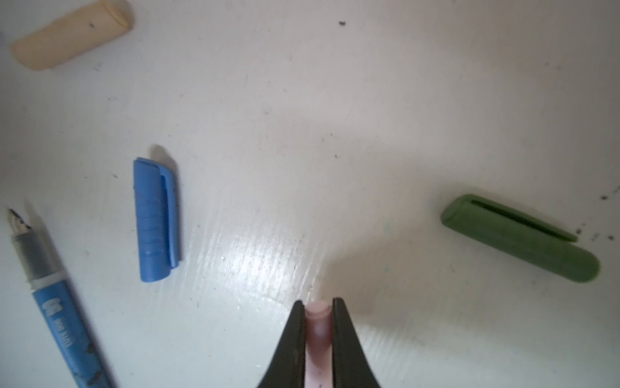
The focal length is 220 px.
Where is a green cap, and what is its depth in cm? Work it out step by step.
Pixel: (520, 238)
Opposite edges: (514, 256), (531, 216)
Apparent size = √((531 - 514)² + (256 - 216)²) = 43 px
Real size ≈ 1.7 cm
Depth = focal length · real size / apparent size = 220 · 1.7 / 43 = 8.7 cm
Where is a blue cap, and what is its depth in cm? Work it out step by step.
Pixel: (155, 220)
Opposite edges: (153, 160), (162, 279)
Apparent size = √((162 - 153)² + (279 - 160)²) = 119 px
Real size ≈ 5.5 cm
Depth = focal length · real size / apparent size = 220 · 5.5 / 119 = 10.2 cm
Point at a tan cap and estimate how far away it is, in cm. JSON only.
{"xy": [71, 34], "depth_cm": 10.3}
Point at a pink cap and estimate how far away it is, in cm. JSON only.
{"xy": [318, 328], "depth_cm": 8.6}
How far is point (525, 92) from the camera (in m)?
0.09
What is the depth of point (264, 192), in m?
0.11
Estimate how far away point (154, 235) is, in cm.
10.5
